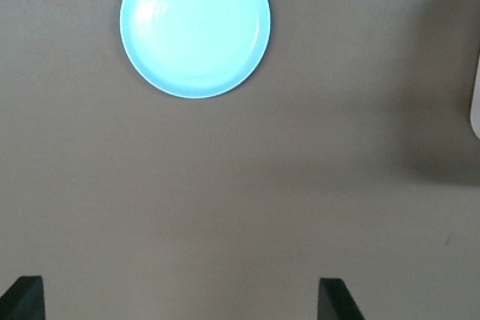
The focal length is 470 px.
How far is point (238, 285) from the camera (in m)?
0.65
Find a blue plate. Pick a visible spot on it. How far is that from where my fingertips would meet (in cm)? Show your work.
Where the fingertips would meet: at (181, 304), depth ≈ 16.4 cm
Blue plate: at (195, 6), depth ≈ 57.9 cm
Ahead = object depth - fingertip depth = 57.9 - 16.4 = 41.5 cm
Right of the fingertips ≈ -0.9 cm
Down from the fingertips ≈ -21.4 cm
Distance = √(ahead² + right² + down²) = √(41.5² + (-0.9)² + (-21.4)²) = 46.7 cm
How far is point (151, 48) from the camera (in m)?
0.59
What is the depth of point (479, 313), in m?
0.66
